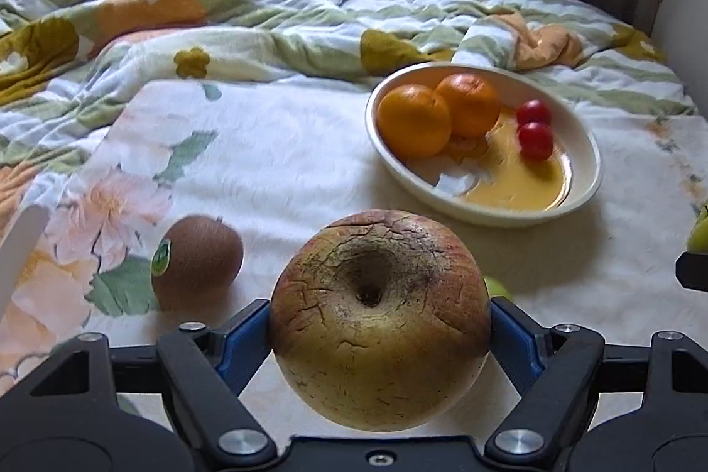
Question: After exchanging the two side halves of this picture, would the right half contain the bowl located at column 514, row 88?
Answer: no

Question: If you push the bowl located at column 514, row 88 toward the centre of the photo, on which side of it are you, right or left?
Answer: right

